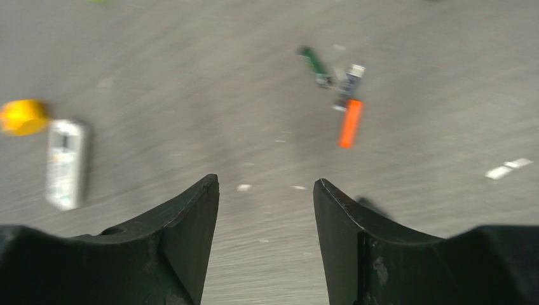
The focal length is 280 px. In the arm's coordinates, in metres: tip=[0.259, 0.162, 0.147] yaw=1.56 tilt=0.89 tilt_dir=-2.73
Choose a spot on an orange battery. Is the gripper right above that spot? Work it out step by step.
Orange battery: pixel (353, 115)
Spot straight below the gripper: (328, 159)
Gap right in the picture: about 0.023 m
Gap up in the picture: about 0.041 m
Picture right, in the arm's axes = (cos(yaw), sin(yaw)) = (cos(1.56), sin(1.56)) = (0.011, 1.000)
Picture up, in the arm's axes = (-sin(yaw), cos(yaw)) = (-1.000, 0.011)
Move = gap right * picture right + gap up * picture up = 0.023 * (0.011, 1.000) + 0.041 * (-1.000, 0.011) = (-0.041, 0.023) m
New position = tip + move = (0.259, 0.162) + (-0.041, 0.023) = (0.218, 0.185) m
Length of the move = sqrt((-0.041)^2 + 0.023^2) = 0.047 m
Lined up (within 0.02 m)? 0.047 >= 0.02, so no
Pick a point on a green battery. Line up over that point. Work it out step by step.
Green battery: pixel (306, 52)
Spot straight below the gripper: (328, 159)
Gap right in the picture: about -0.021 m
Gap up in the picture: about 0.101 m
Picture right, in the arm's axes = (cos(yaw), sin(yaw)) = (cos(1.56), sin(1.56)) = (0.011, 1.000)
Picture up, in the arm's axes = (-sin(yaw), cos(yaw)) = (-1.000, 0.011)
Move = gap right * picture right + gap up * picture up = -0.021 * (0.011, 1.000) + 0.101 * (-1.000, 0.011) = (-0.101, -0.020) m
New position = tip + move = (0.259, 0.162) + (-0.101, -0.020) = (0.158, 0.142) m
Length of the move = sqrt((-0.101)^2 + (-0.020)^2) = 0.103 m
Lined up before moving (within 0.02 m)? 0.103 >= 0.02, so no
